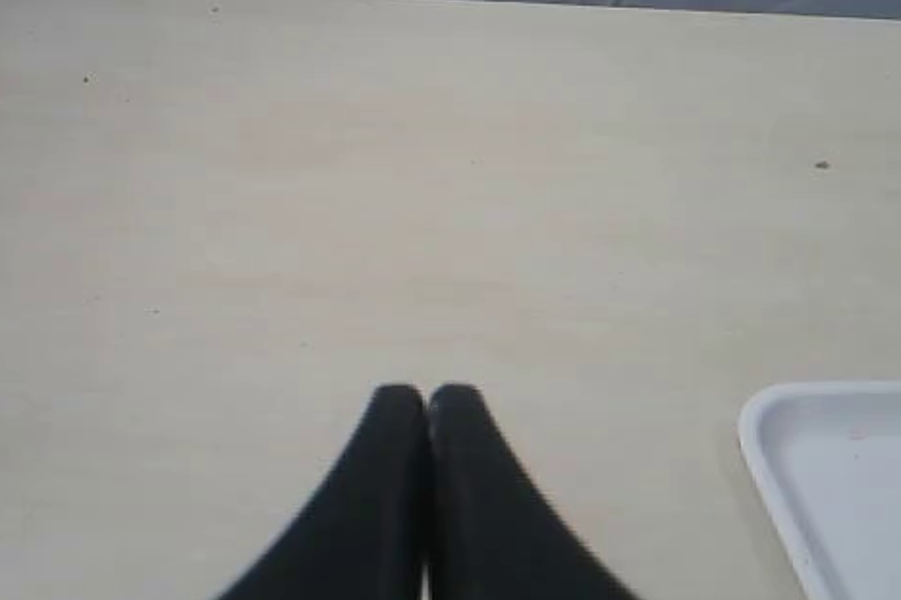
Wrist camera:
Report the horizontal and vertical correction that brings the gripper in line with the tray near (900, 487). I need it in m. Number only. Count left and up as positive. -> [-0.147, -0.116]
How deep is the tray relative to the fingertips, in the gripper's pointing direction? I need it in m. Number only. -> 0.146
